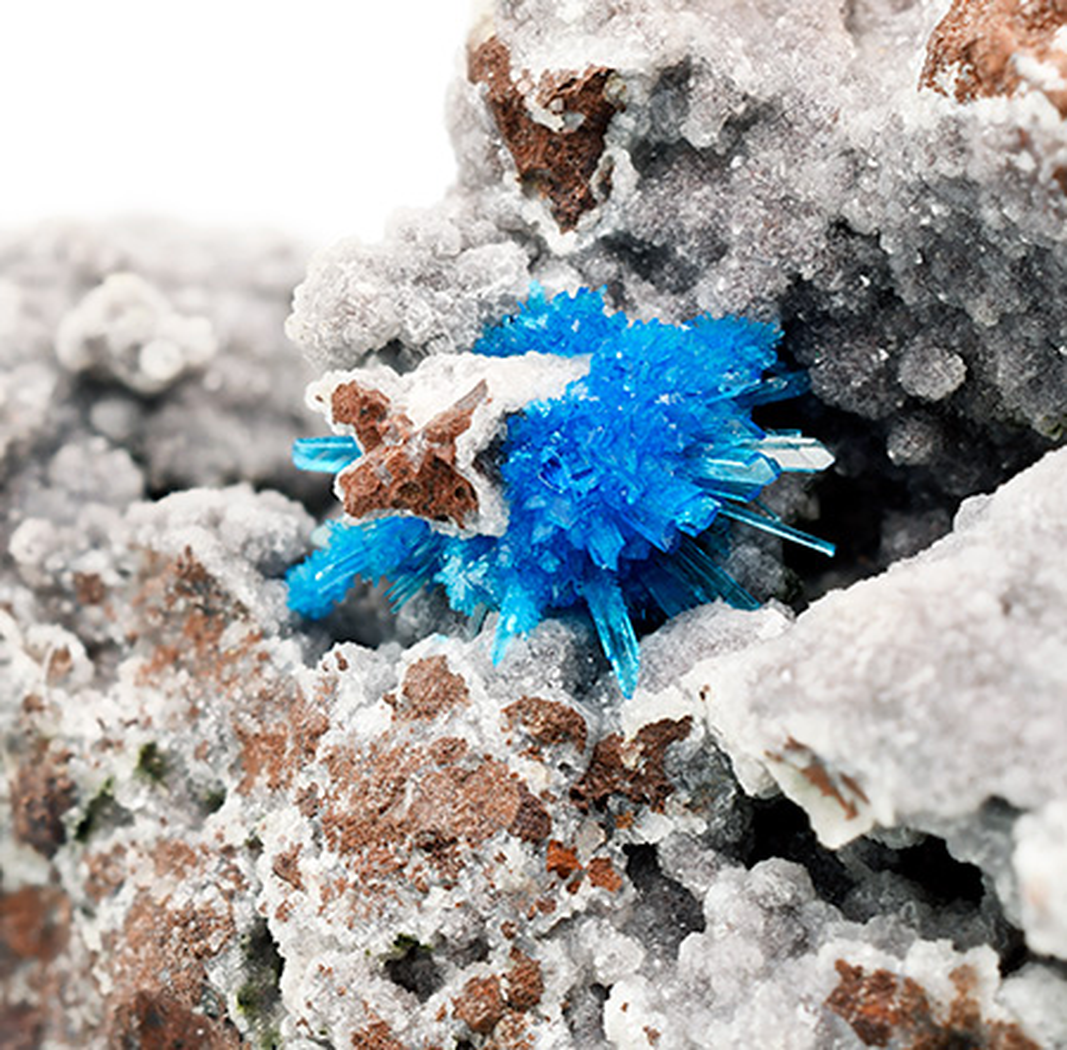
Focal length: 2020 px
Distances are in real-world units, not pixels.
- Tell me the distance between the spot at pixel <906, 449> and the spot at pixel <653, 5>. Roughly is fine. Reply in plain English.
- About 1 cm.
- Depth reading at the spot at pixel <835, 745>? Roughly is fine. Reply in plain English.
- 4 cm, roughly.
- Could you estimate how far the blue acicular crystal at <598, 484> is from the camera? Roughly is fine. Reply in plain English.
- That's 4 cm.
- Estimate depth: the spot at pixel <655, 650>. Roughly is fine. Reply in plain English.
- About 4 cm.
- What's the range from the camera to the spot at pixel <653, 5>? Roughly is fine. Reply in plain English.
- 5 cm.
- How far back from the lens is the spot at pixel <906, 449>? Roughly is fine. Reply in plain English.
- Its depth is about 5 cm.
